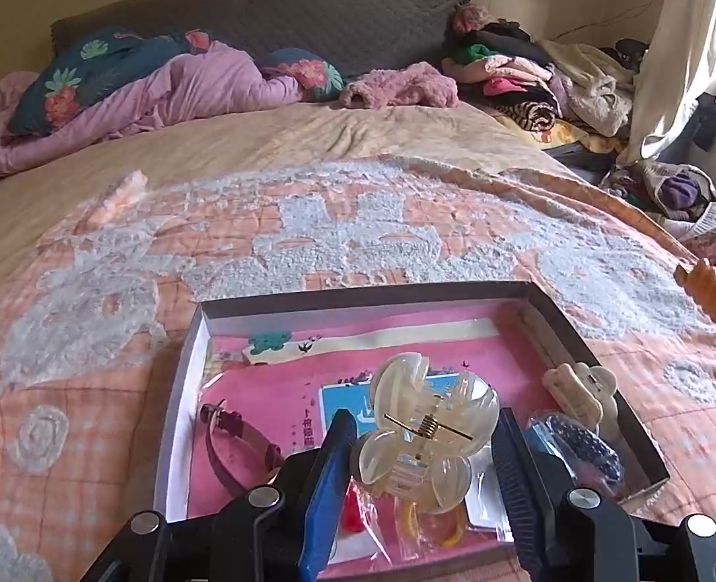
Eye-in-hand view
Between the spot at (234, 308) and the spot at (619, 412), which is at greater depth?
The spot at (234, 308).
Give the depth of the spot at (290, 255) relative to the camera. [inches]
17.9 inches.
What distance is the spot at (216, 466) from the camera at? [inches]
8.4 inches.
